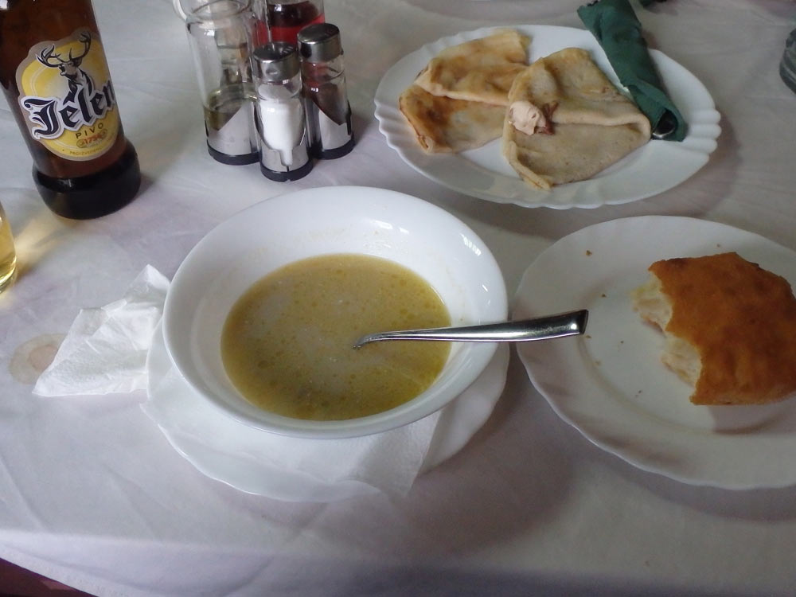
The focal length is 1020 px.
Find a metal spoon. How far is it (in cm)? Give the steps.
Position in the image: (493, 331)
Endpoints: (355, 342), (584, 323)
Size in pixels = sqrt((584 - 355)^2 + (342 - 323)^2) = 230 px
Actual size: about 12.3 cm
Distance = focal length * actual size / size in pixels = 1020 * 12.3 / 230 = 54.5 cm
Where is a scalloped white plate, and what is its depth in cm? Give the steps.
Position in the image: (583, 194)
Endpoints: (378, 120), (715, 144)
Size in pixels = sqrt((715 - 378)^2 + (144 - 120)^2) = 338 px
Actual size: about 24.6 cm
Distance = focal length * actual size / size in pixels = 1020 * 24.6 / 338 = 74.2 cm
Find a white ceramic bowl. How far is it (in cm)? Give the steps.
Position in the image: (321, 236)
Endpoints: (165, 308), (500, 272)
Size in pixels = sqrt((500 - 165)^2 + (308 - 272)^2) = 337 px
Actual size: about 20.2 cm
Distance = focal length * actual size / size in pixels = 1020 * 20.2 / 337 = 61.1 cm
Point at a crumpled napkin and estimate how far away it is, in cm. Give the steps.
Position in the image: (193, 419)
Endpoints: (65, 339), (406, 492)
Size in pixels = sqrt((406 - 65)^2 + (492 - 339)^2) = 374 px
Actual size: about 20.7 cm
Distance = focal length * actual size / size in pixels = 1020 * 20.7 / 374 = 56.5 cm
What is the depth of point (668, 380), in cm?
60.1
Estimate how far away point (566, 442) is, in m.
0.582
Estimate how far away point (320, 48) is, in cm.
71.4
